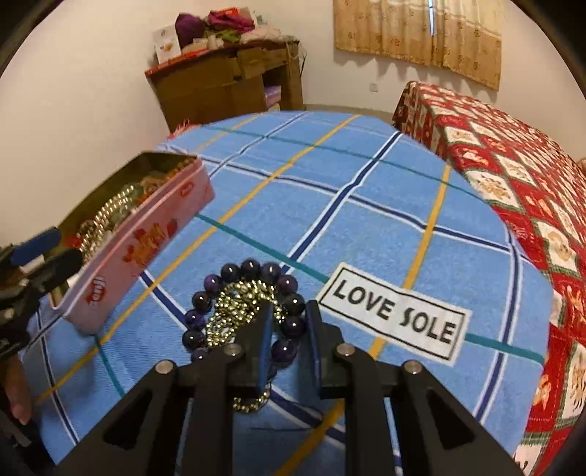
Query: Estimate the distance from the camera to the surface at (360, 239). I need it in millimeters. Tell me briefly.
Result: The depth of the surface at (360, 239) is 158 millimeters.
Query: How far does the surface at (405, 194) lie from the point of view of this shot in millimeters? Use a full sentence.
Result: Looking through the camera, the surface at (405, 194) is about 177 millimeters away.
Query: Is the surface at (194, 119) at a shallower depth than the surface at (267, 112)? Answer yes or no.
Result: No
Query: How far away from the viewer does the surface at (373, 311) sit in millimeters? Use a full sentence.
Result: From the look of it, the surface at (373, 311) is 124 millimeters from the camera.
Query: Which is nearer to us in this shot, the surface at (289, 62) or the surface at (120, 279)? Use a full sentence.
Result: Measured from the camera, the closer of the surface at (289, 62) and the surface at (120, 279) is the surface at (120, 279).
Query: What's the spatial distance between the surface at (289, 62) and the surface at (360, 239) in millimeters? Use a full sentence.
Result: The surface at (360, 239) lies at a distance from the surface at (289, 62) of about 1853 millimeters.
Query: Measure the surface at (120, 279) to the surface at (405, 194), straight line. I need it in millimeters. Use a full sentence.
Result: Going straight from the surface at (120, 279) to the surface at (405, 194) covers 259 millimeters.
